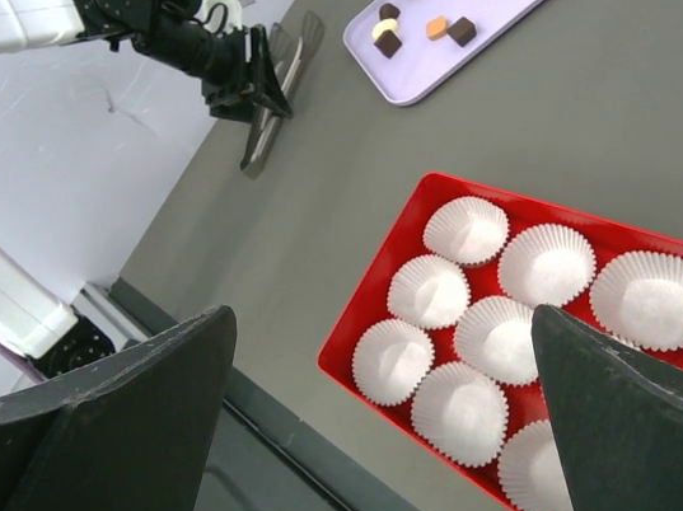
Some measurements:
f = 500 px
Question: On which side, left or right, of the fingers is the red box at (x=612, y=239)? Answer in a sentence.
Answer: Relative to the end effector, the red box at (x=612, y=239) falls on the right.

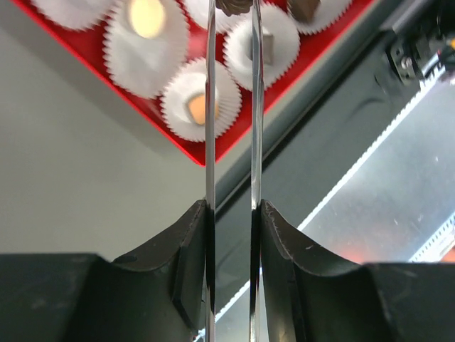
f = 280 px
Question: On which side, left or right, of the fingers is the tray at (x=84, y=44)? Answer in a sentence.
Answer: Relative to the end effector, the tray at (x=84, y=44) falls on the left.

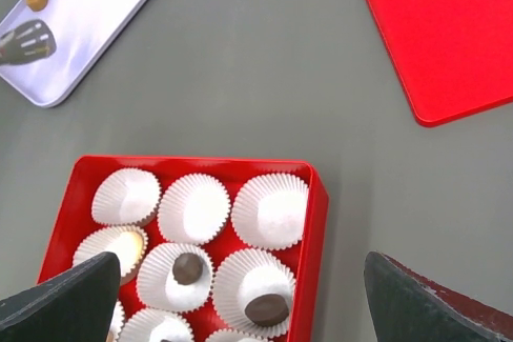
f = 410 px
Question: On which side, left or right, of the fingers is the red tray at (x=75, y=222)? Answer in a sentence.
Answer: Relative to the end effector, the red tray at (x=75, y=222) falls on the left.

